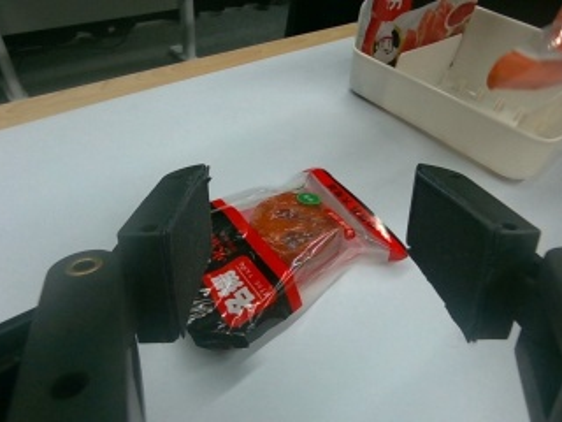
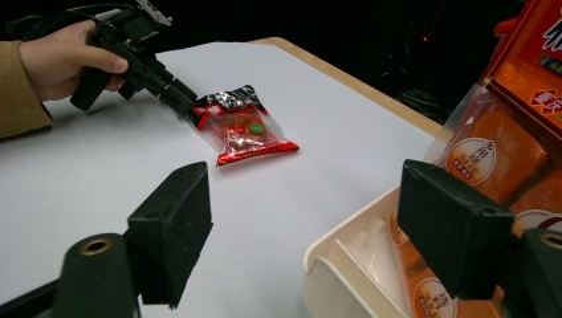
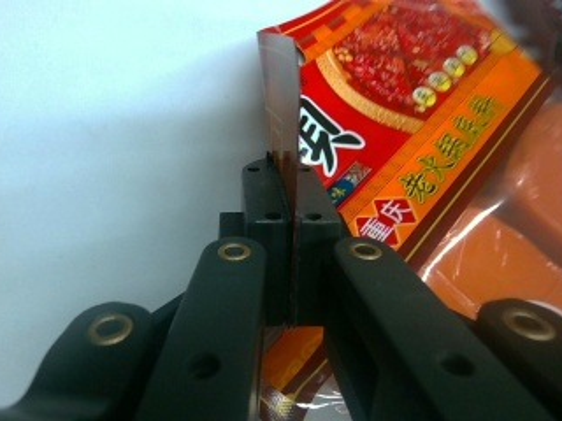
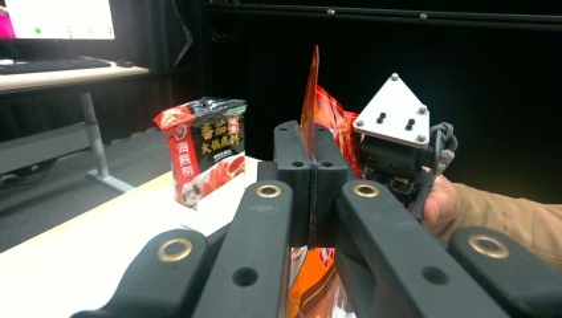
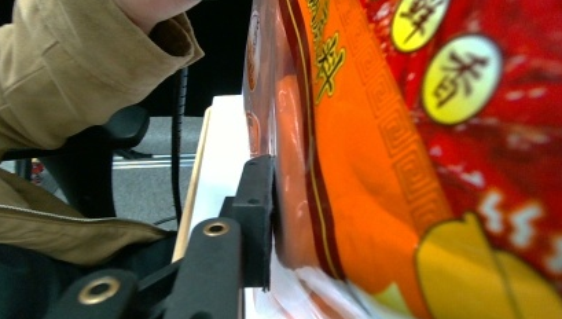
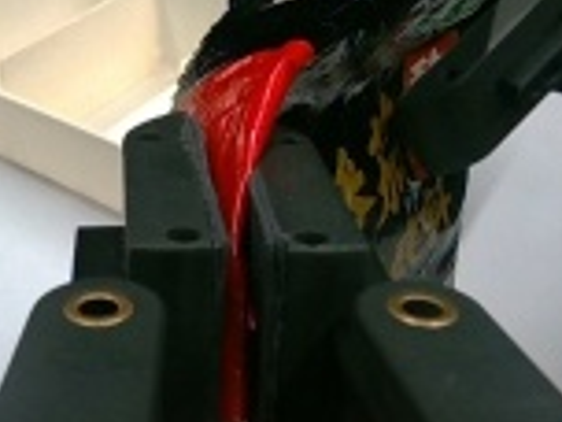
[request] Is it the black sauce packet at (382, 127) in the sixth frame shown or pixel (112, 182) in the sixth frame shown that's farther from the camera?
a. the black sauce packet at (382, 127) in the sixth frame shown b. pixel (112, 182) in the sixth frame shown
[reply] b
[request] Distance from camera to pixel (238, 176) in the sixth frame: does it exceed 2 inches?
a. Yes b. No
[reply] a
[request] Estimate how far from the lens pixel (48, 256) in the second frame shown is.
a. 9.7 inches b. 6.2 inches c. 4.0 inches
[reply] a
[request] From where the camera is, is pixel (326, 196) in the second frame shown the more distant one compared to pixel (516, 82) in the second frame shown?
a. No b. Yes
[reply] b
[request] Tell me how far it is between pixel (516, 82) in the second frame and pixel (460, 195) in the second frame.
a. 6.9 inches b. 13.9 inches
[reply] a
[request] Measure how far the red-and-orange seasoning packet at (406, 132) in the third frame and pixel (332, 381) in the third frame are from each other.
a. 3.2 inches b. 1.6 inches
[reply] a
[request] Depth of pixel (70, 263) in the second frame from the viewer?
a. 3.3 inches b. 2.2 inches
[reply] b
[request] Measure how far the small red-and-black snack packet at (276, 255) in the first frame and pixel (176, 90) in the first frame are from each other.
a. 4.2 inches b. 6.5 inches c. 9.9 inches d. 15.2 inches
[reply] c
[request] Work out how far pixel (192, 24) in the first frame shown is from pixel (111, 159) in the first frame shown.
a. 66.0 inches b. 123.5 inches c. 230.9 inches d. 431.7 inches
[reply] a
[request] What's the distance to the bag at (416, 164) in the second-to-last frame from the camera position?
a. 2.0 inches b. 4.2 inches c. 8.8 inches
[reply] a
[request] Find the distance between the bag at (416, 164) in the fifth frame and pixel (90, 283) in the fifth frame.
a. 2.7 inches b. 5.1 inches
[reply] a
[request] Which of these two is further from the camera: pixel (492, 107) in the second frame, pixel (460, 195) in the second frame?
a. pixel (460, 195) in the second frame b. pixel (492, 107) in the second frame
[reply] b
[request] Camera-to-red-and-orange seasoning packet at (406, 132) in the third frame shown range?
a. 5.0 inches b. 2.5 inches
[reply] a
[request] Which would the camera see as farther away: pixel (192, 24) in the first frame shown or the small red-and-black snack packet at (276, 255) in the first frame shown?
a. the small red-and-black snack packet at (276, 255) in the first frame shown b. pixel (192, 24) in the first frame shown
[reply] b
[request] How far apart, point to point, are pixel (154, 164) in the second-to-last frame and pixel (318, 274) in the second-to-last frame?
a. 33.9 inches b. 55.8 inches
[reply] b
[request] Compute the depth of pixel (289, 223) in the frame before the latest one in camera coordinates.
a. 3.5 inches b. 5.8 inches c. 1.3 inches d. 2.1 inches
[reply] a
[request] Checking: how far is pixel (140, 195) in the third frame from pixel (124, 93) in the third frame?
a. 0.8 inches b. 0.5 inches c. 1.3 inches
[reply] c
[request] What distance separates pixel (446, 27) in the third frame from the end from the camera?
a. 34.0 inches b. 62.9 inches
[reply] a
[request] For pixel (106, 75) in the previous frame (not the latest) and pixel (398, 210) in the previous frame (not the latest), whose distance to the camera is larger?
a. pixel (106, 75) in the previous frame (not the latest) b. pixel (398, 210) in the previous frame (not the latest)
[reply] a
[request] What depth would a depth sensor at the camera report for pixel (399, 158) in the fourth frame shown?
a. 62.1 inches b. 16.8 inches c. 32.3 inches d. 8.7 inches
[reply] d
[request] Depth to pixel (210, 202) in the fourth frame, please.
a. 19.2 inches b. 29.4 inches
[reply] a
